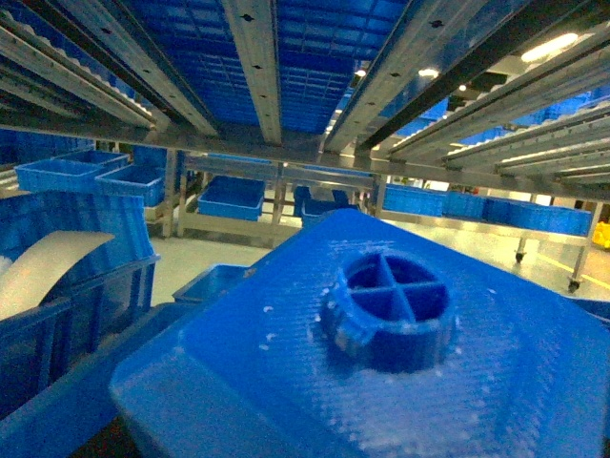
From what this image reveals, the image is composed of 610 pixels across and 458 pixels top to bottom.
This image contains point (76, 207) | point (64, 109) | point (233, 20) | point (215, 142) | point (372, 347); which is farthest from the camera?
point (215, 142)

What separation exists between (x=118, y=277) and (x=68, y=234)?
0.661 feet

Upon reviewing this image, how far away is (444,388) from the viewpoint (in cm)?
6.7

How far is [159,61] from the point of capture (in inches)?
19.62

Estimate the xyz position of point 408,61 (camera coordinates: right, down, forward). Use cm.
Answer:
(9.1, -16.6, 36.1)

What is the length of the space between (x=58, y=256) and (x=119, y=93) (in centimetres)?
30.2

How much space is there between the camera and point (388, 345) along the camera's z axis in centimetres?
6.7

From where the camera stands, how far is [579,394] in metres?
0.069

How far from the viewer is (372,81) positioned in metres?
0.437

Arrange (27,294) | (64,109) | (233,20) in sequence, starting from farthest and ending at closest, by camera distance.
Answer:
(64,109) > (27,294) > (233,20)

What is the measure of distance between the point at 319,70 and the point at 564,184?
2.956 feet

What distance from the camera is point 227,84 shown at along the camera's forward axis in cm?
61.0

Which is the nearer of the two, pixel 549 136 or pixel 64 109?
pixel 549 136

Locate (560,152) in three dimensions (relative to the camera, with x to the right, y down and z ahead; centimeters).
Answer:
(49.0, -16.9, 75.0)

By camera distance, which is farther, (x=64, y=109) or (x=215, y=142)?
(x=215, y=142)

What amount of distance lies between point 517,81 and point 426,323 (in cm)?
46.1

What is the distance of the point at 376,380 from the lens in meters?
0.068

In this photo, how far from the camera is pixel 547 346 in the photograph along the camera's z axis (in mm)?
77

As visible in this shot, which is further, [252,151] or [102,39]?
[252,151]

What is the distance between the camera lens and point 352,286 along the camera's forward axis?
84mm

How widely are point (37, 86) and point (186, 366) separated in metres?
0.860

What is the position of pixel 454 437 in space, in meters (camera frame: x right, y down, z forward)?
(0.022, 0.032, 0.060)

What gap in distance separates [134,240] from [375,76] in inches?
29.14
